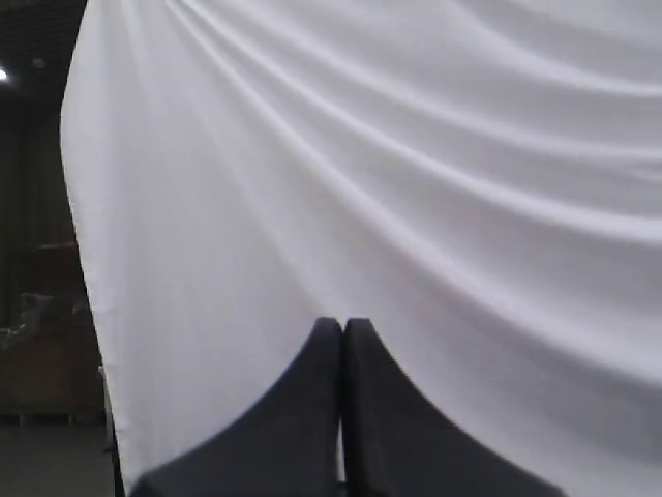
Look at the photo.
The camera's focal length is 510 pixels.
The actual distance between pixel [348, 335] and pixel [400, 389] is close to 2 cm.
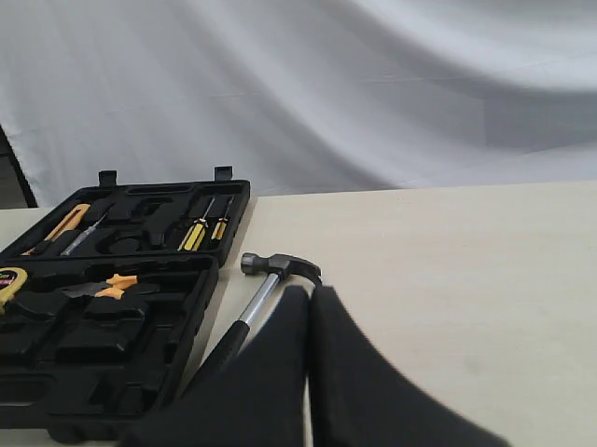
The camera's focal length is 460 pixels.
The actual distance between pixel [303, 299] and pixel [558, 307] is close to 41 cm.
